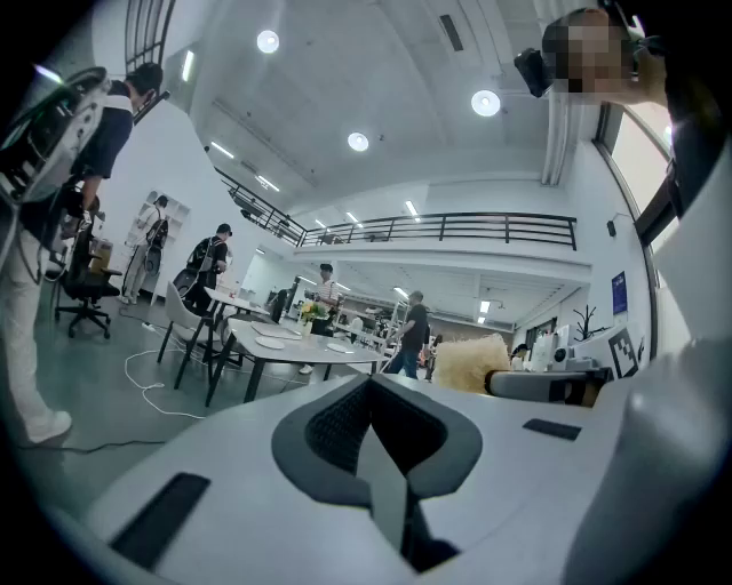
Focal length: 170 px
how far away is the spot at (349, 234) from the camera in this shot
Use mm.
Maybe 4810 mm.

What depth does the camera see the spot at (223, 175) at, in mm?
It's about 3499 mm away.

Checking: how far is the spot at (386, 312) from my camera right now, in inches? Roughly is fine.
Looks like 142 in.

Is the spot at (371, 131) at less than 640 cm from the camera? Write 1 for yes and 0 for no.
1

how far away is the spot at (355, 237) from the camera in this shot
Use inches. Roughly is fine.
Its depth is about 189 in.

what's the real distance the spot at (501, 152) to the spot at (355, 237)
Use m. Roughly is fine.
Close to 4.38 m.

